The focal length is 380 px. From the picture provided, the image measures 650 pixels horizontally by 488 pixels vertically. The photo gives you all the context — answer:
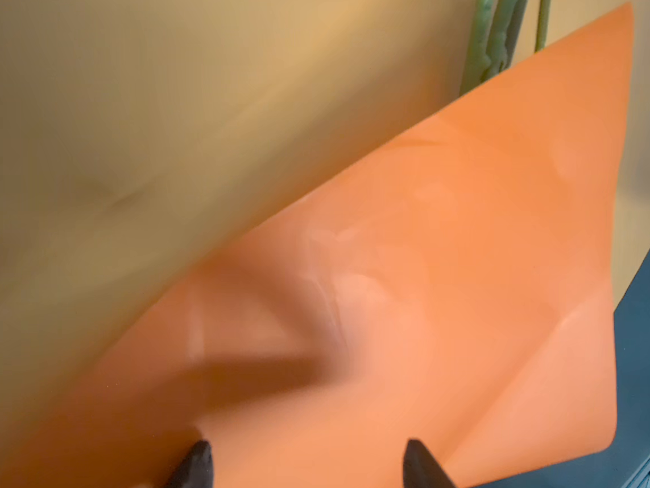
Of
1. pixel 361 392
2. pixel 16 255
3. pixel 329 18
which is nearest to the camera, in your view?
pixel 16 255

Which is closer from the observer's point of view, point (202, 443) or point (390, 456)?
point (202, 443)

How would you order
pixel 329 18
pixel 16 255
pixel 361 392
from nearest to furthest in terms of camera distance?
pixel 16 255 → pixel 329 18 → pixel 361 392

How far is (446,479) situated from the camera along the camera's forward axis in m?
0.079

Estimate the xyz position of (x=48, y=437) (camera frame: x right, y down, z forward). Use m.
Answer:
(-0.056, 0.036, 0.074)

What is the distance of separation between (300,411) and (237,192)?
61 mm

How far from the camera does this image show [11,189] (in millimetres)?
64

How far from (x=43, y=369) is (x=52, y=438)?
0.014 m

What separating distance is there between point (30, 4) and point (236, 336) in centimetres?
7.1

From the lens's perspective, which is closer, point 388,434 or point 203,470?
point 203,470

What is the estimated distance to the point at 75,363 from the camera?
0.076m

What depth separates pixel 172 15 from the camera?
0.072 m

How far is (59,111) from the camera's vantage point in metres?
0.065

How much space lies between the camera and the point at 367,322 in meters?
0.113

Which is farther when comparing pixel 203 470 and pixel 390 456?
pixel 390 456

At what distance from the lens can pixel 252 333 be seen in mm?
95

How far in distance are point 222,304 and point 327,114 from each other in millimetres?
50

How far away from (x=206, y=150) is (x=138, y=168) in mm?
14

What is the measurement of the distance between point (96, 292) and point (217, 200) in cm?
3.1

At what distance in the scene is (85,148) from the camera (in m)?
0.069

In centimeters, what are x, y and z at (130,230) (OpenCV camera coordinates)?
(-4.0, -0.3, 7.7)

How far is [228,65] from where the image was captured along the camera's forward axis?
80 mm

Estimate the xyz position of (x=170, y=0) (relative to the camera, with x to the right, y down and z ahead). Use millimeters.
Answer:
(-29, -43, 71)
